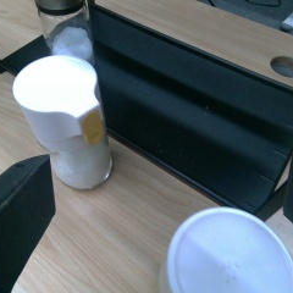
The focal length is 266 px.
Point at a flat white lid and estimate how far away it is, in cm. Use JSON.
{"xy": [228, 253], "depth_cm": 12.5}
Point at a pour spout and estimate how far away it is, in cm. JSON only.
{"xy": [93, 128], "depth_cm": 18.7}
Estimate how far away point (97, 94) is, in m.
0.190
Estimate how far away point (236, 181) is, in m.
0.274
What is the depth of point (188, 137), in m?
0.305
